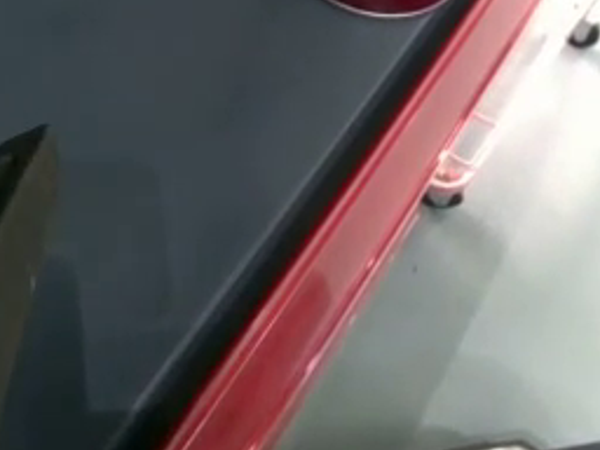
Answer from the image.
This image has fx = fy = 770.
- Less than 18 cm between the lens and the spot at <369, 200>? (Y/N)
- N
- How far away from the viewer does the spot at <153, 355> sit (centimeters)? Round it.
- About 20 cm.
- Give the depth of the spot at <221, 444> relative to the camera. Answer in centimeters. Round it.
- Roughly 21 cm.
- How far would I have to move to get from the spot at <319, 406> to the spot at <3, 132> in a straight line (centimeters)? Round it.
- It's about 99 cm.
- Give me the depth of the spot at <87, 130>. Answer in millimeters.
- I'd estimate 224 mm.
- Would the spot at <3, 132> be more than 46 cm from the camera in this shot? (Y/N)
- N
